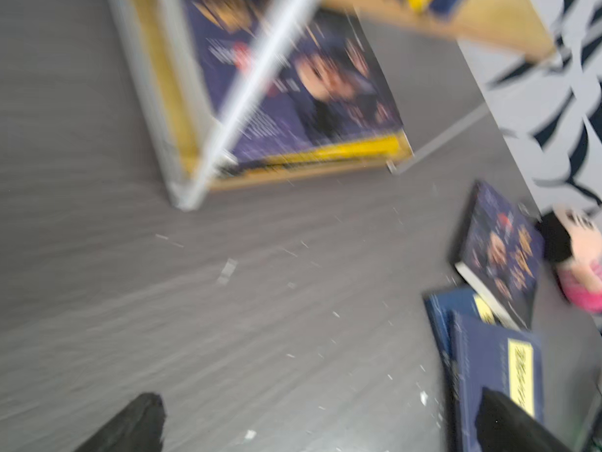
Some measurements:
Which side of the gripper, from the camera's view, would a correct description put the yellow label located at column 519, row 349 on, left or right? Right
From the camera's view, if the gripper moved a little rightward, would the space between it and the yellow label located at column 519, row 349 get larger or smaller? Smaller
